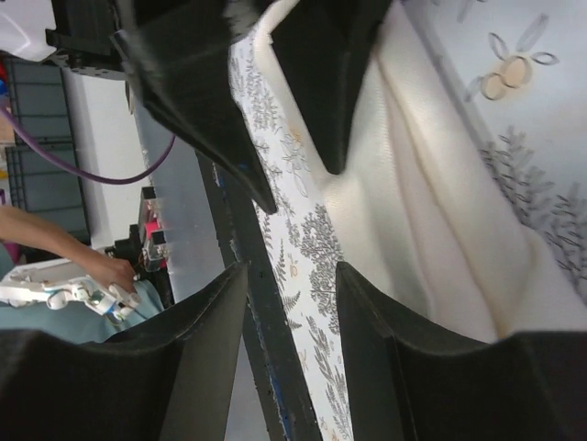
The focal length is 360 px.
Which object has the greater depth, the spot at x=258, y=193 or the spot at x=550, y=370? the spot at x=258, y=193
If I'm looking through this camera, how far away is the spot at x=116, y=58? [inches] 14.2 in
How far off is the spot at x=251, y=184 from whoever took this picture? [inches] 6.2 in
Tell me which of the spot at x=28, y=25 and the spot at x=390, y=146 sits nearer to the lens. the spot at x=390, y=146
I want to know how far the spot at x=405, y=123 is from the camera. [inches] 5.8 in
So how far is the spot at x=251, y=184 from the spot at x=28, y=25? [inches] 11.4 in
